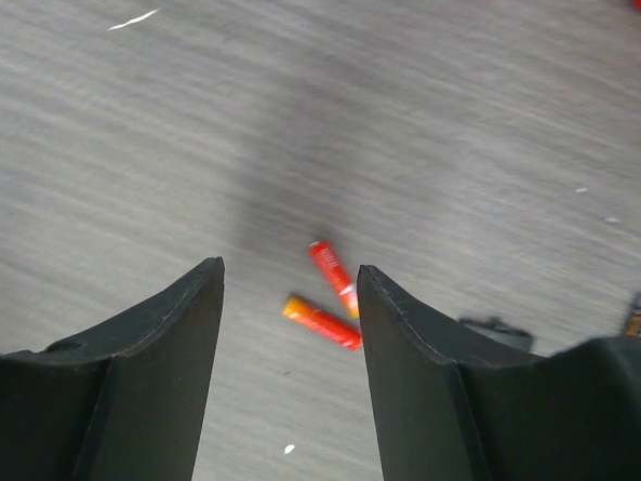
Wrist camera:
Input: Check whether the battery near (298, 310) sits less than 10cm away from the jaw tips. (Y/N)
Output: Y
